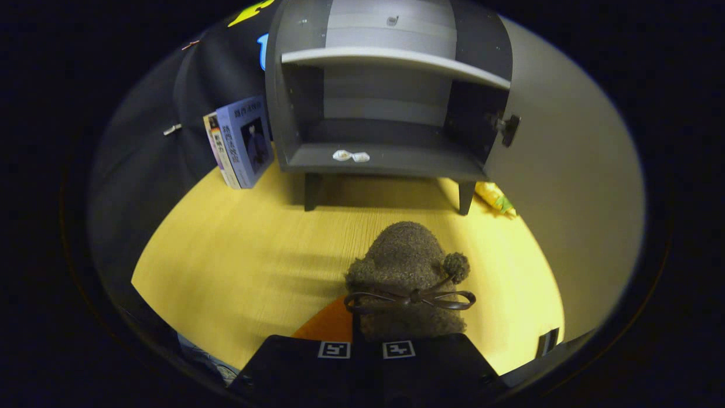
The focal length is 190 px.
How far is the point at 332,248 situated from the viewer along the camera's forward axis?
289 millimetres

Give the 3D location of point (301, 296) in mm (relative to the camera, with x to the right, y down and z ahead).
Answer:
(-85, 144, 224)

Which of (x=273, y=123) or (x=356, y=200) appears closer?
(x=273, y=123)

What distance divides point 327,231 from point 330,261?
0.211 ft

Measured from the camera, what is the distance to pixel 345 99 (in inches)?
17.00

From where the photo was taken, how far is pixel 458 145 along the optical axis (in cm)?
35.0

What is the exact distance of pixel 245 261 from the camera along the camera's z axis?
0.854 feet

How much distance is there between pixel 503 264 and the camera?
0.253 meters

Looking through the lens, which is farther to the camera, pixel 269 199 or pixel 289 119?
pixel 269 199

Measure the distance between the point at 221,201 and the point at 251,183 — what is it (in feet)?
0.315

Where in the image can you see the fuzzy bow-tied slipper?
[407,276]

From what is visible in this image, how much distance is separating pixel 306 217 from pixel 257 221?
0.102 metres

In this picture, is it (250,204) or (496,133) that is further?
(250,204)

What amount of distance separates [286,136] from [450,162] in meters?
0.259

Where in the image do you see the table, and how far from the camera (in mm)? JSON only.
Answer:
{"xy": [236, 252], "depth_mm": 271}

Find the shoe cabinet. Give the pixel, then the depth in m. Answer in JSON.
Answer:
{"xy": [388, 112], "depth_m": 0.454}

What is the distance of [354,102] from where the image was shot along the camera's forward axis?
0.437 metres

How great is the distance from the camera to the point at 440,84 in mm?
383

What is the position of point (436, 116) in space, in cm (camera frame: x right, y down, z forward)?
(20.0, -28.0, 44.9)

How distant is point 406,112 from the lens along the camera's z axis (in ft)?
1.483
